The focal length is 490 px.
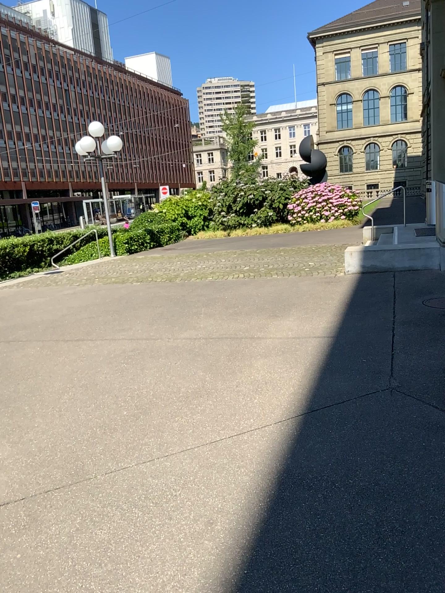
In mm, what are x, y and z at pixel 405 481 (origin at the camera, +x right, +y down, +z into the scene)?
(942, 982, 2531)

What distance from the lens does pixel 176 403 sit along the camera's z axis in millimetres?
3795

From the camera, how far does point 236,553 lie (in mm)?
2160

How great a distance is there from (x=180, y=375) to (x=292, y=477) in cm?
190

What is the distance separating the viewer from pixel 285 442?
306 cm

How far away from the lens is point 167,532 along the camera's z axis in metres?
2.34

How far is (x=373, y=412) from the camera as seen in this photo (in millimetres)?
3326

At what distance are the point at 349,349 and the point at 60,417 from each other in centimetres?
261

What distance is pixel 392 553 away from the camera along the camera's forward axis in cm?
207

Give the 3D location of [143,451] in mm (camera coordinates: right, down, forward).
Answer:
(-484, 1007, 3078)

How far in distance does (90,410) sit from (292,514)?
76.4 inches

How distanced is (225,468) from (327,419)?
0.84m

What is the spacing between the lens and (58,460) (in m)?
3.05

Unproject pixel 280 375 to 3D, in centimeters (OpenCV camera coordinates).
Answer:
(50, 72, 418)

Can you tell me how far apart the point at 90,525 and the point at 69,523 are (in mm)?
116

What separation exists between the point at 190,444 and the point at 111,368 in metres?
1.87

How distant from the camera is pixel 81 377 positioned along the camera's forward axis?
180 inches

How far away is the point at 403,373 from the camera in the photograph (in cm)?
395
